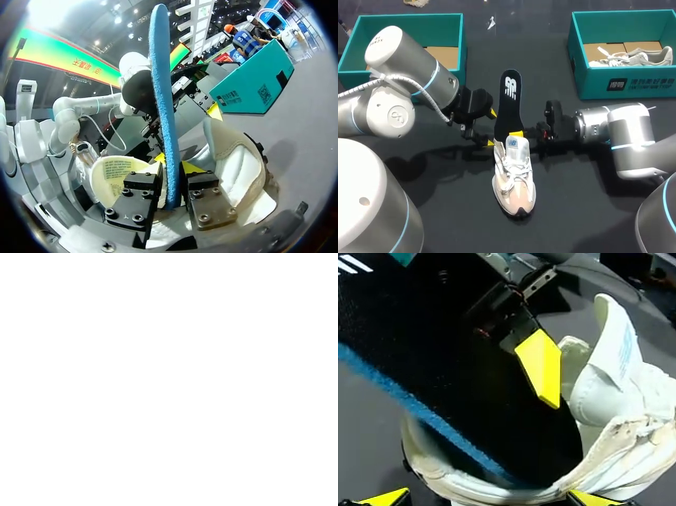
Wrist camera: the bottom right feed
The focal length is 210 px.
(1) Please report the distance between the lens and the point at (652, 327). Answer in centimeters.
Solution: ~34.6 cm
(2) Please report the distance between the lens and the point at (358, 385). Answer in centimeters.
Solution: ~27.6 cm
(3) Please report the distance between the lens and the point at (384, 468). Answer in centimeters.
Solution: ~18.9 cm
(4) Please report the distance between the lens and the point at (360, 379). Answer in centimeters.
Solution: ~28.5 cm
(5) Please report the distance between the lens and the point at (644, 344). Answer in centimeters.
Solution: ~30.8 cm
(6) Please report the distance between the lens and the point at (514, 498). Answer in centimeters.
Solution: ~10.6 cm
